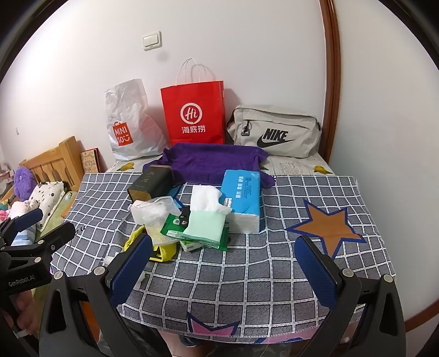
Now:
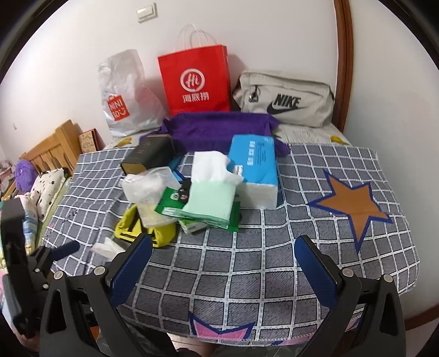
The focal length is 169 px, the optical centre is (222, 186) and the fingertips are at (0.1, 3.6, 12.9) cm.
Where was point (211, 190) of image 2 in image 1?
[206, 218]
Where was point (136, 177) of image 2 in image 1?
[144, 204]
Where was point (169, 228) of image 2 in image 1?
[171, 247]
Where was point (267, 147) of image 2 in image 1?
[253, 182]
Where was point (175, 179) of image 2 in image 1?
[176, 206]
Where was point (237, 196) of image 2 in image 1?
[227, 223]
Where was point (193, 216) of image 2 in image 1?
[191, 238]
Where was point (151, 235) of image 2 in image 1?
[157, 251]
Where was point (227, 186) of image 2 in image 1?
[218, 215]
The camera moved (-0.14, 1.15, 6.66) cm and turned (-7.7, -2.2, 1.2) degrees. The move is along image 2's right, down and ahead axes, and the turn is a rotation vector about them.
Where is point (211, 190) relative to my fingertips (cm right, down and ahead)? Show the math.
Same point in image 1: (206, 218)
Lens distortion: small
Without the rotation = (206, 218) rotated by (7.7, 2.2, -1.2) degrees = (213, 195)
Disparity in y = 195 − 190 = 5 px, too small to triangulate
Estimated depth ≈ 24.2 cm
Right of the camera = (x − centre x) × depth ÷ focal length = (211 − 222) × 24.2 ÷ 169 = -1.6 cm
Down from the camera = (y − centre y) × depth ÷ focal length = (190 − 186) × 24.2 ÷ 169 = 0.6 cm
From the fingertips = (right, down, depth) − fingertips = (-1.6, 0.6, 24.2) − (0.1, 3.6, 12.9) = (-1.7, -3.0, 11.3) cm
Would the fingertips close on that exact spot? no
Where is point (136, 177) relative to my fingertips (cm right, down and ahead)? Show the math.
Same point in image 1: (144, 204)
Lens distortion: small
Without the rotation = (144, 204) rotated by (7.7, 2.2, -1.2) degrees = (152, 183)
Disparity in x = 152 − 136 = 16 px
Pixels from centre = 152 − 222 = -70 px
Depth = (focal length × move right − pixels from centre × move ahead) ÷ disparity = (169 × (-0.14) − (-70) × 6.66) ÷ 16 = (-23.66 − (-466.2)) ÷ 16 = 442.54 ÷ 16 = 27.7 cm
Right of the camera ≈ -15.6 cm
Down from the camera ≈ -1.7 cm
From the fingertips = (right, down, depth) − fingertips = (-15.6, -1.7, 27.7) − (0.1, 3.6, 12.9) = (-15.7, -5.3, 14.8) cm
Would the fingertips close on that exact spot? no
